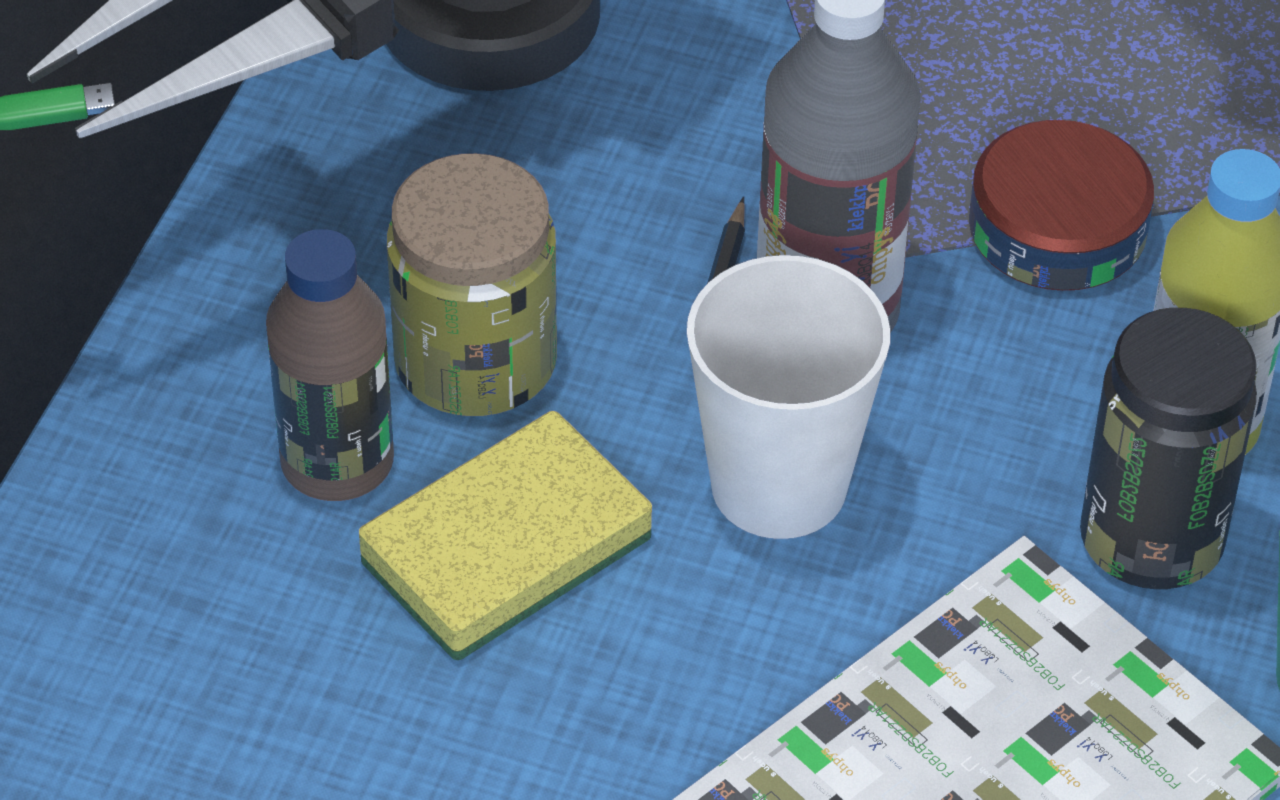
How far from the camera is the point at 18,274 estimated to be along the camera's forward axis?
1.855 m

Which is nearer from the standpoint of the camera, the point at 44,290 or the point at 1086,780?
the point at 1086,780

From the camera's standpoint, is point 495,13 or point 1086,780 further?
point 495,13

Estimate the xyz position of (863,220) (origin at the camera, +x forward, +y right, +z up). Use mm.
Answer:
(1666, 99, 80)

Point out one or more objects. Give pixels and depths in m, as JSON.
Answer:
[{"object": "cup", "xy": [785, 358], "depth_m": 1.671}, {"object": "sponge", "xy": [505, 534], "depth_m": 1.638}]

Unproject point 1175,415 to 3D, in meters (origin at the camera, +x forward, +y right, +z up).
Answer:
(1.558, 0.223, -0.006)

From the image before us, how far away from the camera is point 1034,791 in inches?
61.82

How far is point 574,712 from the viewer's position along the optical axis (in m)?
1.607

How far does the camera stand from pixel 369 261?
1.772m

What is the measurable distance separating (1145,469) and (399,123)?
1.452 ft

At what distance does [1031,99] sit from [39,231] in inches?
19.52

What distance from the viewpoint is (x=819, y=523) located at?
166.7 cm

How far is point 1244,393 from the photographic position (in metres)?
1.564

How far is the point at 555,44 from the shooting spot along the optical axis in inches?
72.07

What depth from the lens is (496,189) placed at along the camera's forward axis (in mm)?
1659

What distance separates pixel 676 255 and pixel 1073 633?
0.285 meters

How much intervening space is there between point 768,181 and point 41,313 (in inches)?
16.82
